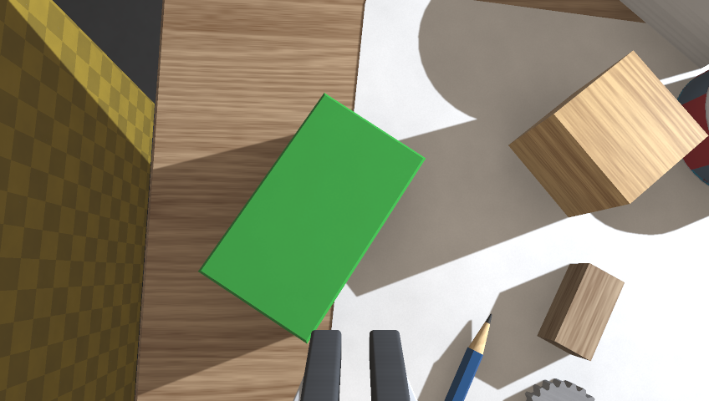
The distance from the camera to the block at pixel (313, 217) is 8.5in.
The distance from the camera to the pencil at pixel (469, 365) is 10.0in.
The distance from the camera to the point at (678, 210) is 11.3in.
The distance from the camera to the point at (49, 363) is 24.5in.
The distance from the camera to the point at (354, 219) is 8.6in.
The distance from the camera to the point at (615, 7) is 12.1in.
